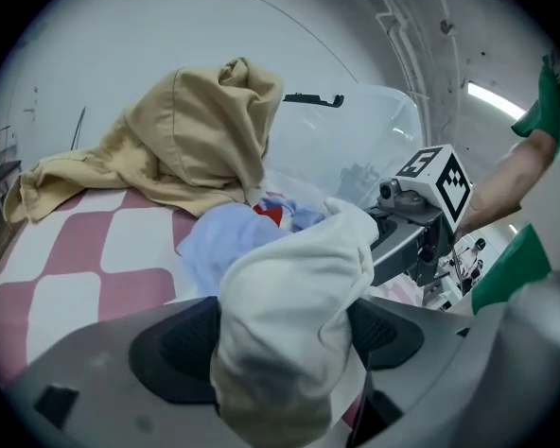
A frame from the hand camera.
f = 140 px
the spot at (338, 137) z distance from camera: 71.4 cm
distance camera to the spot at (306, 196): 52.4 cm
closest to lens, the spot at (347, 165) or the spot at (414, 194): the spot at (414, 194)
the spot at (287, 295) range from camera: 6.2 cm
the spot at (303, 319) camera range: 6.0 cm
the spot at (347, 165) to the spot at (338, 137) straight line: 17.5 cm
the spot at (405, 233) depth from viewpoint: 10.1 cm
